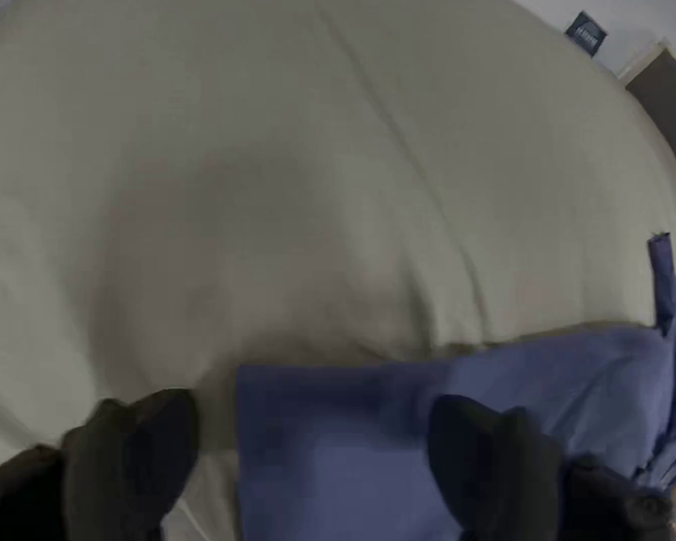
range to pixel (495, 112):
17.1 cm
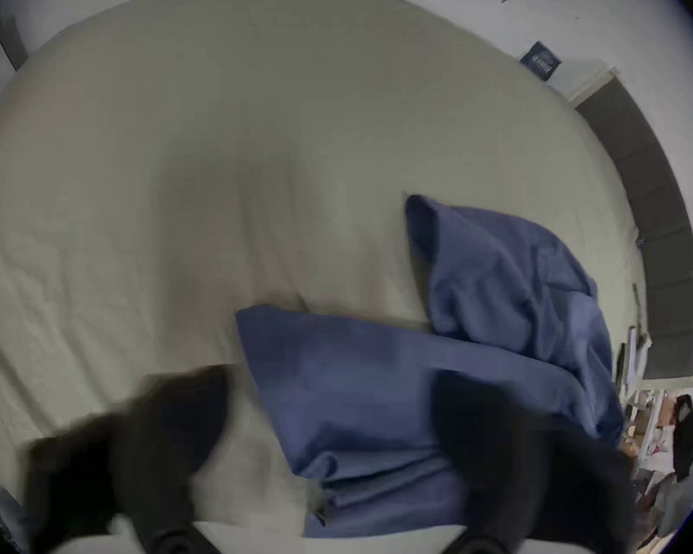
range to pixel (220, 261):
13.7 cm
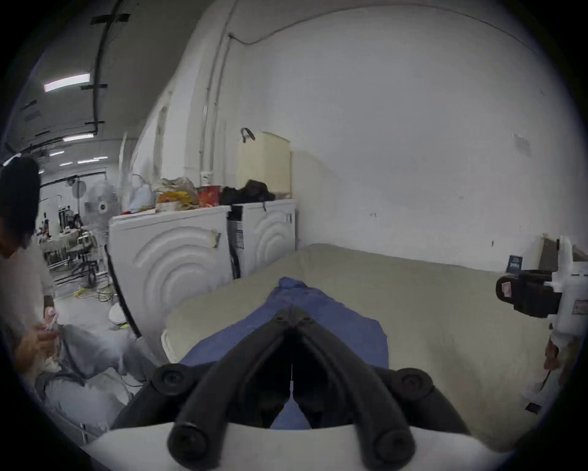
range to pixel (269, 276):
80.8 cm
